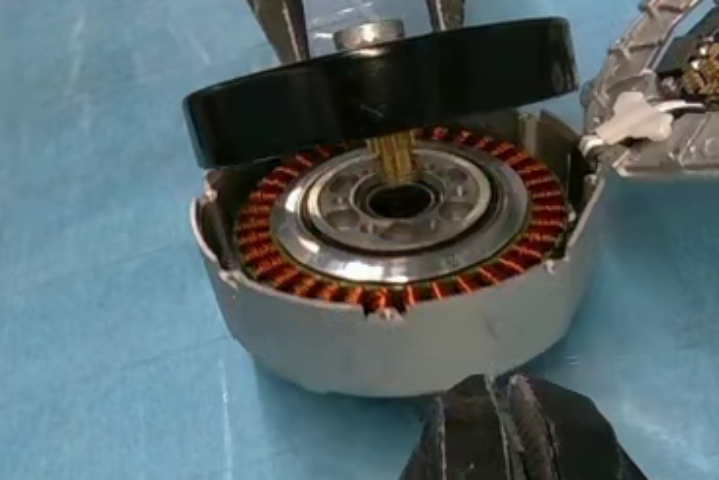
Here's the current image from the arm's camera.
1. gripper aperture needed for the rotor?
0.013 m
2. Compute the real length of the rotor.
0.071 m
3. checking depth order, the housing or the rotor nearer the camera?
the rotor
